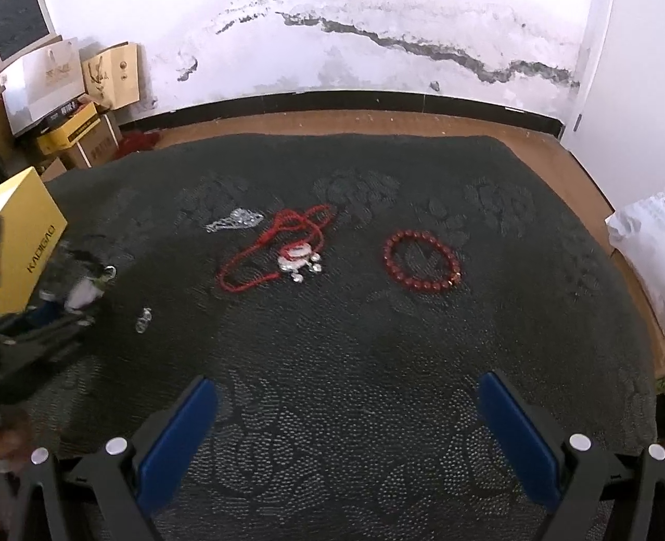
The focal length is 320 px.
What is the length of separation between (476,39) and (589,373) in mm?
1539

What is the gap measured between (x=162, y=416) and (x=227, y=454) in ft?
0.405

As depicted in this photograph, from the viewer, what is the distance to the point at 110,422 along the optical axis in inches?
7.23

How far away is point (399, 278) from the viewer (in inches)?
9.95

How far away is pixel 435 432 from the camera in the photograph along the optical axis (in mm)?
179

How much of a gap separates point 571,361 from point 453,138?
0.340 metres

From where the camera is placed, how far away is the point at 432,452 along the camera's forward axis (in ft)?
0.560

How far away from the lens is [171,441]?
2.84 inches

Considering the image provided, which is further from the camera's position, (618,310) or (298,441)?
(618,310)

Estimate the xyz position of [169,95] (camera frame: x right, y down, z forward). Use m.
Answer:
(-0.870, -0.935, 1.355)

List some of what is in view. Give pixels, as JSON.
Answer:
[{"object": "necklace", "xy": [286, 254]}, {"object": "bracelet", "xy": [421, 265]}, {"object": "old monitor", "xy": [15, 25]}]

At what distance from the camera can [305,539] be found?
0.139m

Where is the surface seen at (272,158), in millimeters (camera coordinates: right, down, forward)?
(-76, -140, 378)

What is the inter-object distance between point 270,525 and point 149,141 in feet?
5.576

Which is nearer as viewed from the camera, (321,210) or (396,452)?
(396,452)

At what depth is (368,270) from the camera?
26.3 centimetres

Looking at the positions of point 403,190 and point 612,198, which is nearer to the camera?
point 403,190

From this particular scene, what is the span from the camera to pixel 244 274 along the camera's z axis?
0.874ft
